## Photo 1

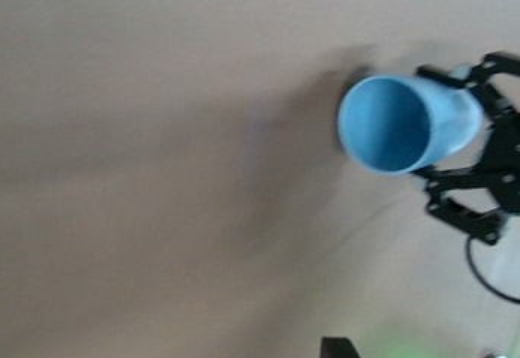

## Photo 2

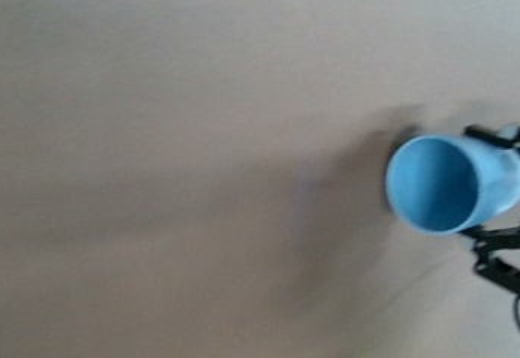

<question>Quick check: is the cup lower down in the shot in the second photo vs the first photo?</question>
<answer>Yes</answer>
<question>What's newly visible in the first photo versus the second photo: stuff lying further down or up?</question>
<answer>Down</answer>
